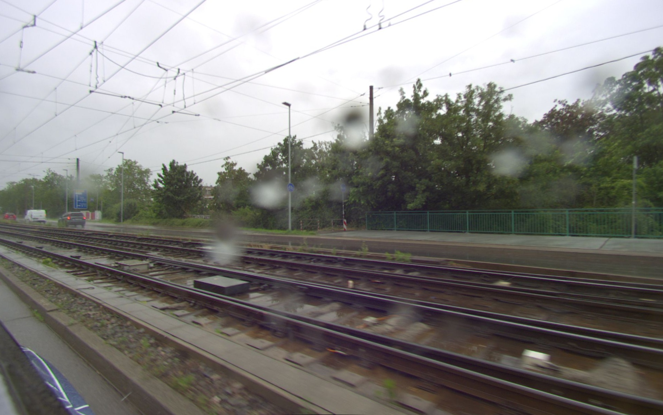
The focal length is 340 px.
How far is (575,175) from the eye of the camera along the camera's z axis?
25790mm

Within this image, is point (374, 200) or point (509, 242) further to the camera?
point (374, 200)

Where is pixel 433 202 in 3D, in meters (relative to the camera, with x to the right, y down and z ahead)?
(7.12, -0.23, 22.98)

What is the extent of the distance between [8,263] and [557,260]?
1591 centimetres

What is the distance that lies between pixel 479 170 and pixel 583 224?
707cm

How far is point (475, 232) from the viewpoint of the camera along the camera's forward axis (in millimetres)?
21358

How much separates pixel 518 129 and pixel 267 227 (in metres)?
23.9

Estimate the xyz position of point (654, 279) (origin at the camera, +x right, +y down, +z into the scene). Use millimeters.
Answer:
(5991, 1304, 6283)

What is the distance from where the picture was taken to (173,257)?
11399mm

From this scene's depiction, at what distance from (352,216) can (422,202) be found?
7914 mm

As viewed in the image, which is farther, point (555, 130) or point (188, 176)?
point (188, 176)

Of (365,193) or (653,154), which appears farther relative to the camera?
(653,154)

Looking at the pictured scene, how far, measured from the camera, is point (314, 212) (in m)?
30.4

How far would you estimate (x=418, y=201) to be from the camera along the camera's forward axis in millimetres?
24481

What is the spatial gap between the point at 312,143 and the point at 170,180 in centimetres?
2609

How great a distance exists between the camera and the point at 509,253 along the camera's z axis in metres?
11.7

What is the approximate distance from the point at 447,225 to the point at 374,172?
6863 mm

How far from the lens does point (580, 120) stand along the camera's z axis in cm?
3231

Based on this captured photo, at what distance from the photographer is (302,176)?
113 ft

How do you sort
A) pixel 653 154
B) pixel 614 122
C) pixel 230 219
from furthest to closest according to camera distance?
pixel 230 219, pixel 653 154, pixel 614 122

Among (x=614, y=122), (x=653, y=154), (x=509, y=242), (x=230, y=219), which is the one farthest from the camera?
(x=230, y=219)

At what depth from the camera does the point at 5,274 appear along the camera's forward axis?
321 inches

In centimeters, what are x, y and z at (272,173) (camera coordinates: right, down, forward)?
(-523, -314, 3363)
